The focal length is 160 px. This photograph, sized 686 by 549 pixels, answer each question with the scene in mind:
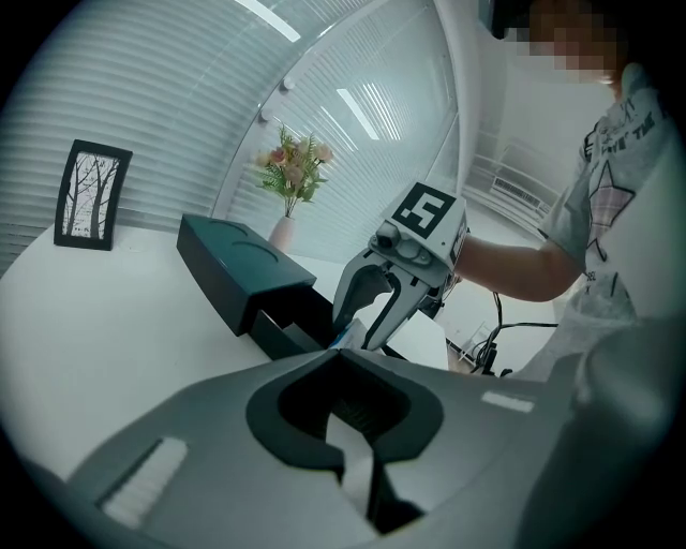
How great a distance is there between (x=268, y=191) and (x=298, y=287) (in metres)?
0.33

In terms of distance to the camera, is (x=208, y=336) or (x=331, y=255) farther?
(x=331, y=255)

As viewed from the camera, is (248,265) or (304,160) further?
(304,160)

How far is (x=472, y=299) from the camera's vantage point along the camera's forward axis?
257.0 cm

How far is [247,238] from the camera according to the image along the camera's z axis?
0.923 feet

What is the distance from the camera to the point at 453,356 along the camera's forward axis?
244.4cm

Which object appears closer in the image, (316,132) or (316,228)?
(316,132)

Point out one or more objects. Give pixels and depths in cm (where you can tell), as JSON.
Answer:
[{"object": "container", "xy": [241, 264], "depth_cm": 19.5}, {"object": "drawer", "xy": [284, 328]}]

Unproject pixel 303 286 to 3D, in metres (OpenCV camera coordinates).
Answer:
(-0.058, 0.025, 0.261)

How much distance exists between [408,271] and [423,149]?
3.609 ft

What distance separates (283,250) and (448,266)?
1.265 ft

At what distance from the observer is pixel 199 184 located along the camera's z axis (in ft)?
0.89

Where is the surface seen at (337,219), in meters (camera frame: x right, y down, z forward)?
(-0.010, -0.219, 0.656)

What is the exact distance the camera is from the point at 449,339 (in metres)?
2.71

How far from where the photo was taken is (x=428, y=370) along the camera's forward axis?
0.07m

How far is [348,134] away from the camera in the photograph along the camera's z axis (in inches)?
17.89

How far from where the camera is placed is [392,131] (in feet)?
1.86

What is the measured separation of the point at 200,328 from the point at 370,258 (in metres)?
0.23
